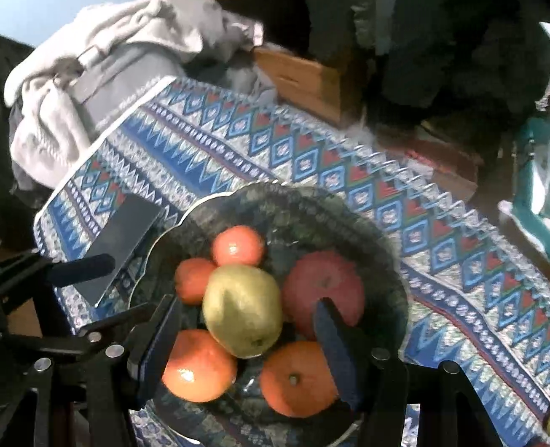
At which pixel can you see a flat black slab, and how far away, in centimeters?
(125, 242), 28.9 centimeters

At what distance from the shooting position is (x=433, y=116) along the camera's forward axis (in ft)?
1.912

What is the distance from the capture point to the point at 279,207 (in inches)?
10.94

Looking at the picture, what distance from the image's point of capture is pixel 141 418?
0.180m

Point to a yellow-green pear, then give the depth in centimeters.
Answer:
(243,309), 17.4 centimeters

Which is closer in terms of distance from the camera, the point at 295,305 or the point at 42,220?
the point at 295,305

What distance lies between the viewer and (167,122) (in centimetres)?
36.2

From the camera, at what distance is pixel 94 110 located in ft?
1.192

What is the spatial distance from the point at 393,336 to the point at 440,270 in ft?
0.297

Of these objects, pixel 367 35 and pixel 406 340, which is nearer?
pixel 406 340

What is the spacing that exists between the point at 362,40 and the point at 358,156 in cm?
28.7

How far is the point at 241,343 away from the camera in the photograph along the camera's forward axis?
0.567ft

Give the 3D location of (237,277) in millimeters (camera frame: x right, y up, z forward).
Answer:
(-27, -40, 186)

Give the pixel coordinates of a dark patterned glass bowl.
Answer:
[382, 250]

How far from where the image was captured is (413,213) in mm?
240

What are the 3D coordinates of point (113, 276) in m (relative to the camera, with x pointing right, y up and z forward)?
(-0.196, -0.064, 0.269)

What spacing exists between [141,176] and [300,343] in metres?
0.314

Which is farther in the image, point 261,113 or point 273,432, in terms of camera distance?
point 261,113

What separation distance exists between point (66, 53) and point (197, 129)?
0.357 metres

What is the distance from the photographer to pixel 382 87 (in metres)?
0.384
